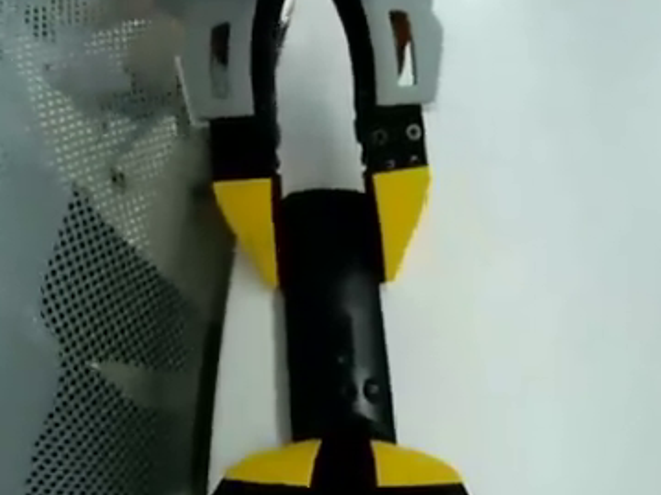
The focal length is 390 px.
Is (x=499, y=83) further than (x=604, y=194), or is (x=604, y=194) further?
(x=499, y=83)

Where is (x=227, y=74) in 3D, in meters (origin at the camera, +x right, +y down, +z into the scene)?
(-0.035, -0.059, 0.120)

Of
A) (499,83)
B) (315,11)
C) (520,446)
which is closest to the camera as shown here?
(520,446)

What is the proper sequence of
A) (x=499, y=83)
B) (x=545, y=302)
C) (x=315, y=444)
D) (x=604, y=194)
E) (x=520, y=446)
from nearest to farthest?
1. (x=315, y=444)
2. (x=520, y=446)
3. (x=545, y=302)
4. (x=604, y=194)
5. (x=499, y=83)

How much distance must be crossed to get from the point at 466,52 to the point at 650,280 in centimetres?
18.7

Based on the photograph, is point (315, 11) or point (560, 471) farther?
point (315, 11)

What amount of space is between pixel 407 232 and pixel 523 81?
0.548ft

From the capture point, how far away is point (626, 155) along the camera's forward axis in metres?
0.196

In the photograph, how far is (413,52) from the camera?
116 mm

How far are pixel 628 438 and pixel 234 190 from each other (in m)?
0.205

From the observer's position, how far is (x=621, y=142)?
201mm

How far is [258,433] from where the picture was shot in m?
0.137

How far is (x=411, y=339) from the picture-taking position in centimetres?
15.3

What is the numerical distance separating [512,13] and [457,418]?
31.4cm

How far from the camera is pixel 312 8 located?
10.07 inches

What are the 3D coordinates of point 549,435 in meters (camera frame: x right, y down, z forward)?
(0.092, 0.079, 0.132)

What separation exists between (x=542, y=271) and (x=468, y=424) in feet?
0.259

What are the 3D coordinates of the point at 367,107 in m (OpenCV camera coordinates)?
(0.012, -0.046, 0.123)

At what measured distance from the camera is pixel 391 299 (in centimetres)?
16.0

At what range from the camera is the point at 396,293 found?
0.161 metres

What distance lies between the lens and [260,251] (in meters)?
0.146

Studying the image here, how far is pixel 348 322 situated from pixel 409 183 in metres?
0.054
